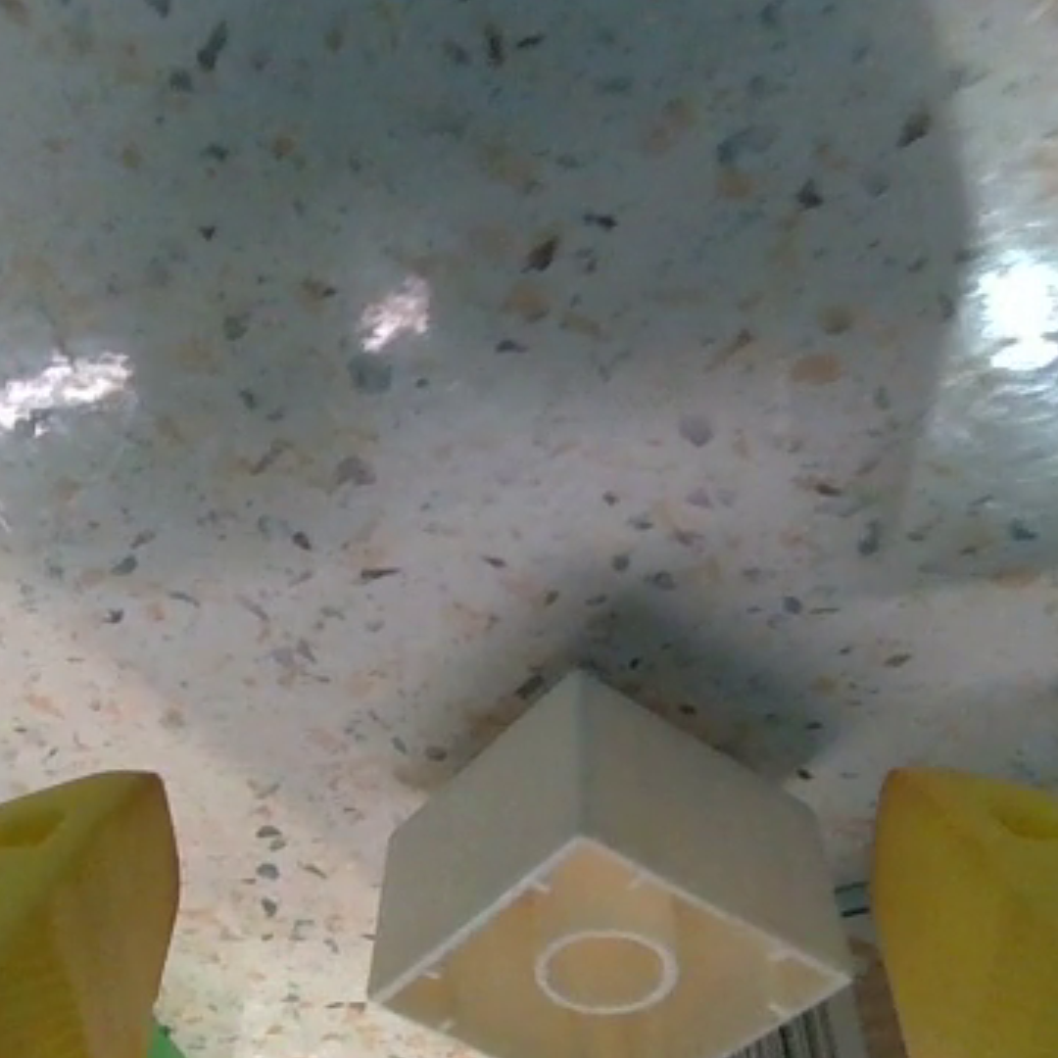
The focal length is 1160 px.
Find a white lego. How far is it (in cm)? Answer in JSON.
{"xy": [603, 906], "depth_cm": 10.2}
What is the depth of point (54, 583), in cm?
11.0
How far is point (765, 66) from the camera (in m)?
0.08
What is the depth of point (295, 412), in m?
0.10
